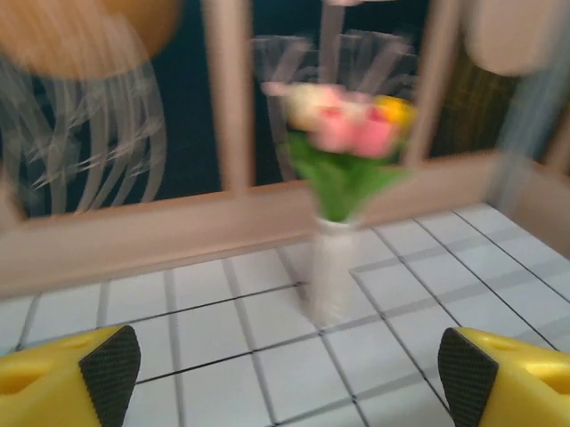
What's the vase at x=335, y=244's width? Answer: approximately 5.3 cm
